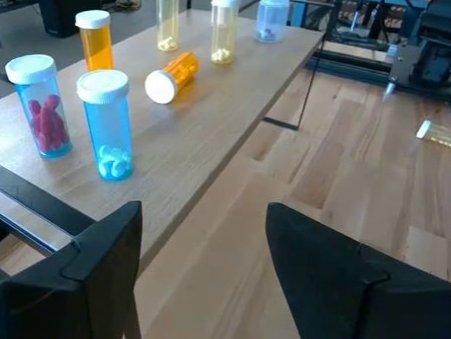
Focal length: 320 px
<question>Seen from the wrist camera, is moving the yellow bottle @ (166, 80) toward the white cap @ (31, 69) a move to the right or to the left?</question>
<answer>left</answer>
<question>Based on the photo, is the white cap @ (31, 69) too wide to grip with fingers that open to 0.01 m? True or false?</question>
<answer>true</answer>
